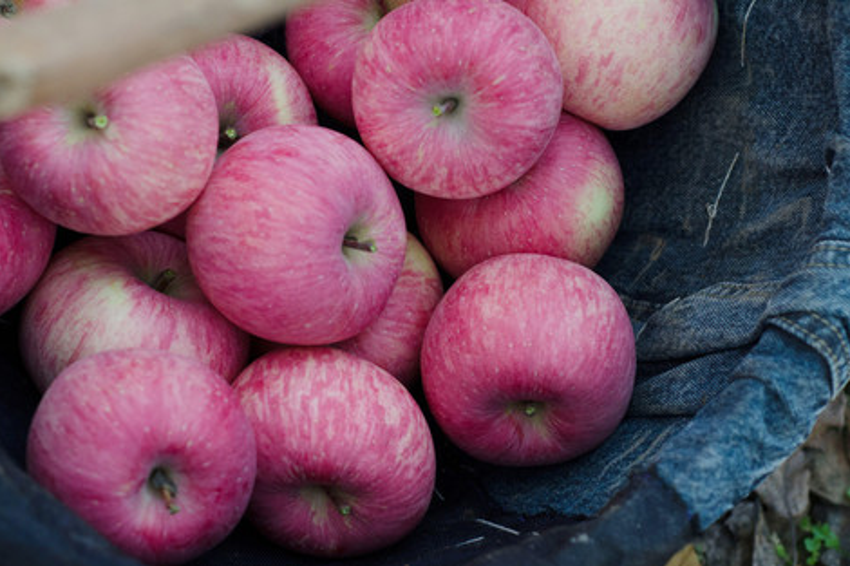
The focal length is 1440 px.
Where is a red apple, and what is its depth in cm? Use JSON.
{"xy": [145, 452], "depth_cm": 49.3}
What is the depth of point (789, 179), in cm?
59.6
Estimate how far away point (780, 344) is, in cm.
53.0
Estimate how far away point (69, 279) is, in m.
0.55
